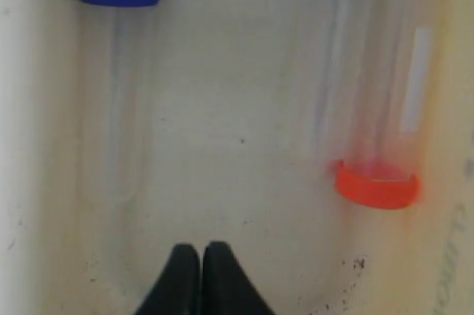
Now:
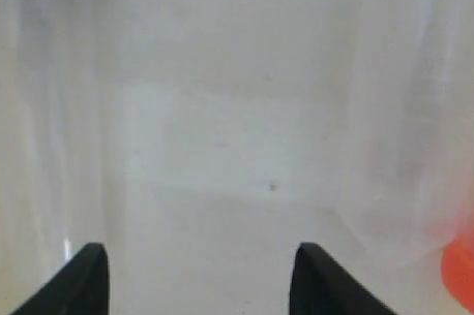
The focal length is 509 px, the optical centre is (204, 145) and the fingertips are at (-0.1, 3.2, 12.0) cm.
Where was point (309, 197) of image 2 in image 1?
[263, 145]
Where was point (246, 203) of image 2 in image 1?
[226, 152]
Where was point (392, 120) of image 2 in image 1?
[306, 91]
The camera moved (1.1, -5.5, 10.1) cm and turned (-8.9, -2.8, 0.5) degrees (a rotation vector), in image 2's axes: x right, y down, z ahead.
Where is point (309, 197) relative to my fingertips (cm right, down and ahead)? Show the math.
Match in image 1: (263, 145)
Lens distortion: small
Corrected for the turn = (263, 145) rotated by (8.9, 2.8, -0.5) degrees = (289, 64)
Disparity in y = 64 - 197 = -133 px
Pixels from centre = 64 - 145 = -81 px
Depth = (focal length * move down - pixels from centre * move ahead) / disparity = (509 * (-5.5) - (-81) * 10.1) / (-133) = (-2799.5 - (-818.1)) / (-133) = -1981.4 / (-133) = 14.9 cm
Right of the camera = (x - centre x) * depth / focal length = (309 - 204) * 14.9 / 509 = 3.1 cm
Down from the camera = (y - centre y) * depth / focal length = (197 - 145) * 14.9 / 509 = 1.5 cm
Offset = (right, down, depth) - fingertips = (3.1, 1.5, 14.9) - (-0.1, 3.2, 12.0) = (3.2, -1.7, 2.9) cm
Would closing now pinch that exact spot? no
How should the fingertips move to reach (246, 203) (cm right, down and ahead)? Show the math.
Match in image 1: (226, 152)
Lens distortion: small
Corrected for the turn = (226, 152) rotated by (8.9, 2.8, -0.5) degrees = (251, 72)
Disparity in y = 72 - 203 = -131 px
Pixels from centre = 72 - 145 = -73 px
Depth = (focal length * move down - pixels from centre * move ahead) / disparity = (509 * (-5.5) - (-73) * 10.1) / (-131) = (-2799.5 - (-737.3)) / (-131) = -2062.2 / (-131) = 15.7 cm
Right of the camera = (x - centre x) * depth / focal length = (246 - 204) * 15.7 / 509 = 1.3 cm
Down from the camera = (y - centre y) * depth / focal length = (203 - 145) * 15.7 / 509 = 1.8 cm
Offset = (right, down, depth) - fingertips = (1.3, 1.8, 15.7) - (-0.1, 3.2, 12.0) = (1.4, -1.4, 3.7) cm
Would closing now pinch that exact spot? no
